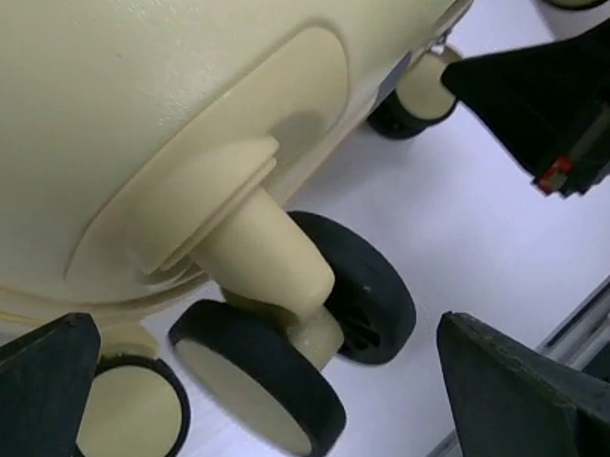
Locate a wheel stem and estimate the distance from the camera (cm). It may not be in the frame, in which case answer "unknown".
(262, 251), 14 cm
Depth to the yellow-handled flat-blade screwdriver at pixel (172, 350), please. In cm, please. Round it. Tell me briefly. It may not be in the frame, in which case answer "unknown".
unknown
Give the pixel coordinates of a twin wheel. It may not be in the frame, in which case answer "unknown".
(254, 373)
